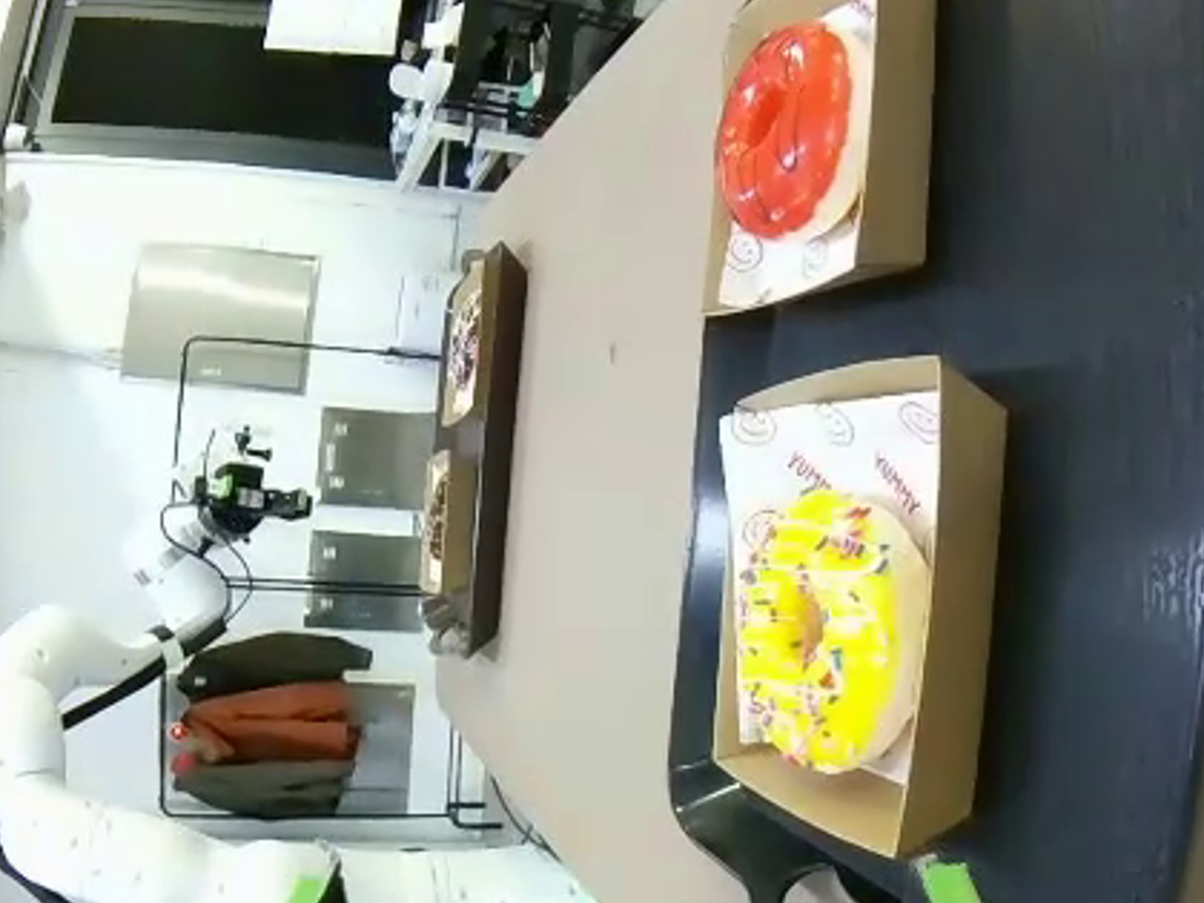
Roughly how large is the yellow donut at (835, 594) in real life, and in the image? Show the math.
True size: about 8.9 cm
Opposite edges: (810, 767), (846, 497)
Size in the image = sqrt((846 - 810)^2 + (767 - 497)^2) = 272 px
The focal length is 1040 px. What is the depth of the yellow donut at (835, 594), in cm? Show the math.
Distance = focal length * true size / size in the image = 1040 * 8.9 / 272 = 34.0 cm
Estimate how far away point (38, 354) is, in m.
3.819
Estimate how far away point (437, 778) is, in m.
4.478
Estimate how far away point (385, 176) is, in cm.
425.9
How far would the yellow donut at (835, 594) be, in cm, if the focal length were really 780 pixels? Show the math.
Distance = focal length * true size / size in the image = 780 * 8.9 / 272 = 25.5 cm
